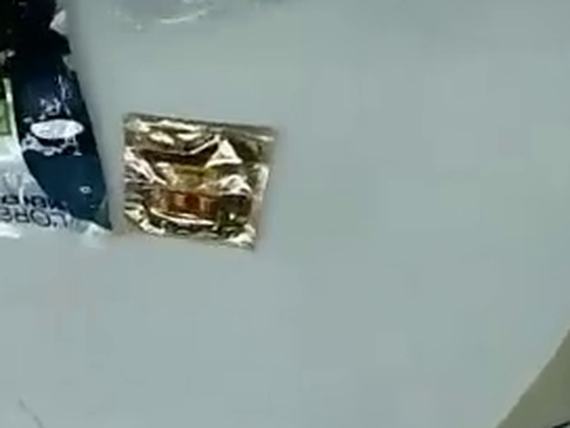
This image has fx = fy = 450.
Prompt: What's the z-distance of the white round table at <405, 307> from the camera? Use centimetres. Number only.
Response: 24.2

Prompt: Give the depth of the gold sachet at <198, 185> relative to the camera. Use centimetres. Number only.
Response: 19.3

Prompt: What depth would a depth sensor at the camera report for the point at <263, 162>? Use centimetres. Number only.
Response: 18.7

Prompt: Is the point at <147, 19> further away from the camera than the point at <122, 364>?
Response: No.

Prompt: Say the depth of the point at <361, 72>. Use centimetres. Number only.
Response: 16.4

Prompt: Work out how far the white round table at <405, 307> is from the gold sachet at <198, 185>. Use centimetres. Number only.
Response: 13.6

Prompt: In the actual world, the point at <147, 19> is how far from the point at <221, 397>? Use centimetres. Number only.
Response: 25.7

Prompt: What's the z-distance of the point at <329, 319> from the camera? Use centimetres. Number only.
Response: 24.7

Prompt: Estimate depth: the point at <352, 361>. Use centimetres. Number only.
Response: 27.2

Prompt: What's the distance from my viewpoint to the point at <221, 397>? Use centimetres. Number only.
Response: 30.1

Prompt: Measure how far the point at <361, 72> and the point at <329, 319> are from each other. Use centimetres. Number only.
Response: 14.0

